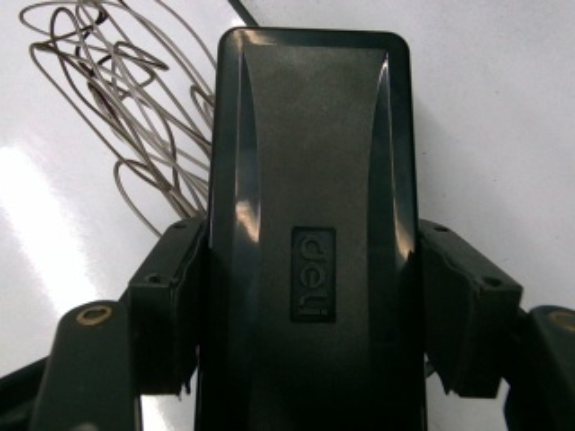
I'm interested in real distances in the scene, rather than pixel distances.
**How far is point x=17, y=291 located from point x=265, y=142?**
9 centimetres.

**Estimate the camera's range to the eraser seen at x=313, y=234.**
8 centimetres.

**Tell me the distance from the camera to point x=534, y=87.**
14 centimetres.

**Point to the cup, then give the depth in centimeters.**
The camera can't see the cup from here.

